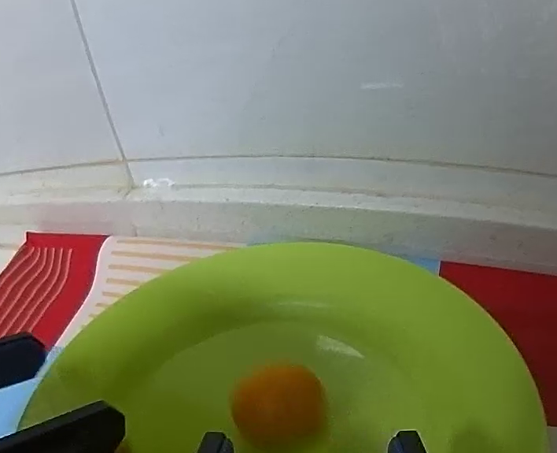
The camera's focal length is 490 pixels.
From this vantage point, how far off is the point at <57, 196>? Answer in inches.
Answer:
12.4 in
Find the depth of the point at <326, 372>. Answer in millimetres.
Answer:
197 mm
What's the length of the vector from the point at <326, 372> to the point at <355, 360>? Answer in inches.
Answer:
0.5 in
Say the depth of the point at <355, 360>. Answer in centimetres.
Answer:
19.8 cm
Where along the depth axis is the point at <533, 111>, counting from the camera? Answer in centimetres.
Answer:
18.6 cm
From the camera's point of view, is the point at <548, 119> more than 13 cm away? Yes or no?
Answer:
yes
